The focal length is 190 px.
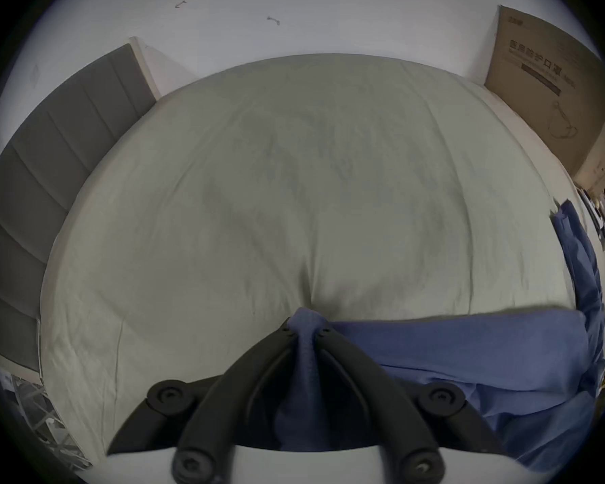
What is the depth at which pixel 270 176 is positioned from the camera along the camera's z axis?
0.509ft

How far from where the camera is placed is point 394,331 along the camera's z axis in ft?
0.306

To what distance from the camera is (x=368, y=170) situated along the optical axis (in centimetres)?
14.7

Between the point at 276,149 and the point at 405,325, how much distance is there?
181 millimetres

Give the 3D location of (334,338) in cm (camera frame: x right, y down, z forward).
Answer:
(1.5, 4.6, 8.3)

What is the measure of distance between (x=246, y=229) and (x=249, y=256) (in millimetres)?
22

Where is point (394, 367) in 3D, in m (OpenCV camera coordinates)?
(0.050, 0.071, 0.085)

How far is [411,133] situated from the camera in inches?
6.68

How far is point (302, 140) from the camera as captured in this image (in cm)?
17.7

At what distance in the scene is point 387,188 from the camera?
0.136 m

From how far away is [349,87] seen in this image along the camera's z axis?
24.8cm

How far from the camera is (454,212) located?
0.392ft

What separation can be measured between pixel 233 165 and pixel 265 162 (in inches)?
1.32

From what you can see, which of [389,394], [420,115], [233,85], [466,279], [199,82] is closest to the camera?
[389,394]

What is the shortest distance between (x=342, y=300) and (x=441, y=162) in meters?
0.163

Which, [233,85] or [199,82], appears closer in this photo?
[233,85]

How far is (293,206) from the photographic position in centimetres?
13.7

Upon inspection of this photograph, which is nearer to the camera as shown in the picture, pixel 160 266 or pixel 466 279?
pixel 466 279

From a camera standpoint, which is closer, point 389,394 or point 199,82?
point 389,394

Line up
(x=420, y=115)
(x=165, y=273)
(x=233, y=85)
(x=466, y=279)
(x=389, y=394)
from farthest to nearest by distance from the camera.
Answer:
(x=233, y=85), (x=420, y=115), (x=165, y=273), (x=466, y=279), (x=389, y=394)

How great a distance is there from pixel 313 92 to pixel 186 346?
34.6 centimetres

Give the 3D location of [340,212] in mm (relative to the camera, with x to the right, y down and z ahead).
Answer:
(26, -20, 130)

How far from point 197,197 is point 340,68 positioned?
1.426 feet
